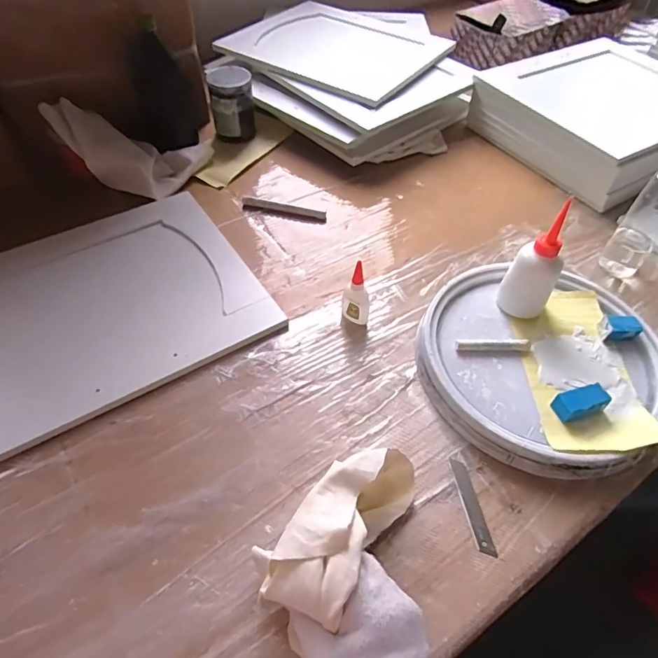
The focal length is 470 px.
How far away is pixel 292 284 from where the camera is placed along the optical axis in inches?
27.18

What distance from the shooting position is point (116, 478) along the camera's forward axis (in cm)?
50.3

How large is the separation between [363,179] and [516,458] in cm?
55.6

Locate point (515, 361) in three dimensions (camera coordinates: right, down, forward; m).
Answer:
(0.232, 0.040, 0.588)

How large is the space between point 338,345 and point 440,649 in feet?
1.131

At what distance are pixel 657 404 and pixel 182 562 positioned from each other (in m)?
0.544

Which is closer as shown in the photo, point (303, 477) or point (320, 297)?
point (303, 477)

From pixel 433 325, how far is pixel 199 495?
344 millimetres

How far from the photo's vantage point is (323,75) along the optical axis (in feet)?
3.083

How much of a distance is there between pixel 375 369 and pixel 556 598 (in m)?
0.944

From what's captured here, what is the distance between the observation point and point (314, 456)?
526mm

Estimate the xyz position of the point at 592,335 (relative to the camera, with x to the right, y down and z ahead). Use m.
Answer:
(0.340, 0.009, 0.612)

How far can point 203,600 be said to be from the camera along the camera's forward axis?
434 mm

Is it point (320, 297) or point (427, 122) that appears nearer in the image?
point (320, 297)

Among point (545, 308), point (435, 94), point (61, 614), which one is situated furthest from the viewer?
point (435, 94)

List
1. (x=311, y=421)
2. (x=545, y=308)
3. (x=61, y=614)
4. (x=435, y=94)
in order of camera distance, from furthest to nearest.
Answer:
(x=435, y=94)
(x=545, y=308)
(x=311, y=421)
(x=61, y=614)

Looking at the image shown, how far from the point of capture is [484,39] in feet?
3.491

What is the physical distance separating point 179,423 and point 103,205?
1.564 feet

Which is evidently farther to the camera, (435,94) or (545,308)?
(435,94)

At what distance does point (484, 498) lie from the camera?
19.70 inches

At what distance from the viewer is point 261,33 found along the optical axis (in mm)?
1011

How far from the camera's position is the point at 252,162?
886 millimetres

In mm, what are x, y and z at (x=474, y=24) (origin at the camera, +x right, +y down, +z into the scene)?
(330, -691, 1076)
